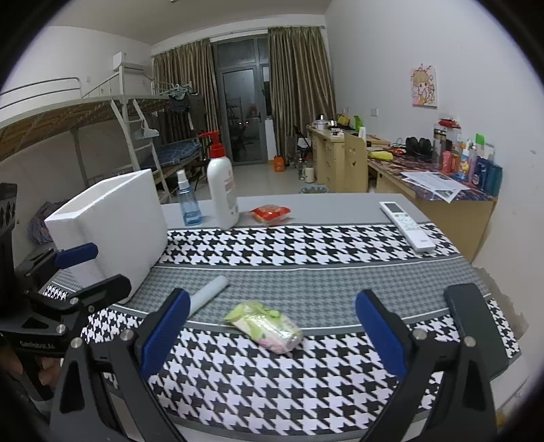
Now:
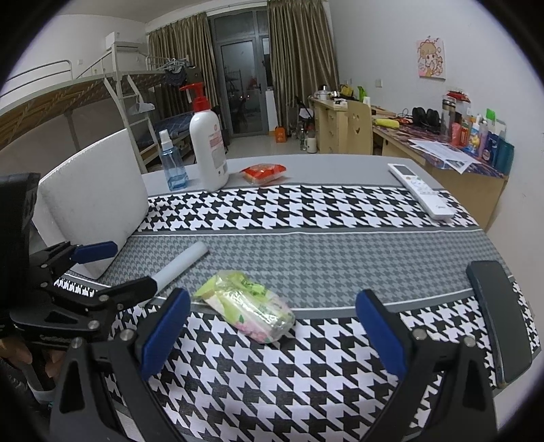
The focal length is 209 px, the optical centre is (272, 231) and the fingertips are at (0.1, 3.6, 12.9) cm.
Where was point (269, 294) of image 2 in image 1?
[283, 317]
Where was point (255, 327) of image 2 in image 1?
[274, 341]
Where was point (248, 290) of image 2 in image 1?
[268, 314]
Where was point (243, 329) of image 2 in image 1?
[265, 344]
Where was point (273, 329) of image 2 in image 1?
[288, 342]
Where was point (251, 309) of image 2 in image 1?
[271, 328]
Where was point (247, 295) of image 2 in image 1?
[268, 318]
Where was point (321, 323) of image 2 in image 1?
[323, 338]
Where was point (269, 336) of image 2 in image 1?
[285, 347]
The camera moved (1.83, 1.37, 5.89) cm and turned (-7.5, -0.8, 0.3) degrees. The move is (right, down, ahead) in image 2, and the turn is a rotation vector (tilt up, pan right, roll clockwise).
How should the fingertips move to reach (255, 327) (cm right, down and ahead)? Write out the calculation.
Match in image 1: (274, 341)
Lens distortion: too large to triangulate
Depth by eye ≈ 14.6 cm
Right of the camera ≈ -1.3 cm
Down from the camera ≈ 7.3 cm
From the fingertips = (right, down, depth) - fingertips = (-1.3, 7.3, 14.6) - (0.1, 3.6, 12.9) = (-1.4, 3.7, 1.7) cm
Between the fingers? no
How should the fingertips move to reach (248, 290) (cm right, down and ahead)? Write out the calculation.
Match in image 1: (268, 314)
Lens distortion: small
With the camera's turn undone = (268, 314) rotated by (7.5, 0.8, -0.3) degrees = (271, 284)
Disparity in x = 271 - 248 = 23 px
Pixels from centre = 271 - 272 = -1 px
Depth = (focal length · move right - pixels from centre · move ahead) / disparity = (209 · 1.83 - (-1) · 5.89) / 23 = (382.47 - (-5.89)) / 23 = 388.36 / 23 = 16.9 cm
Right of the camera = (x - centre x) · depth / focal length = (248 - 272) · 16.9 / 209 = -1.9 cm
Down from the camera = (y - centre y) · depth / focal length = (290 - 231) · 16.9 / 209 = 4.8 cm
From the fingertips = (right, down, depth) - fingertips = (-1.9, 4.8, 16.9) - (0.1, 3.6, 12.9) = (-2.0, 1.2, 4.0) cm
Between the fingers? no
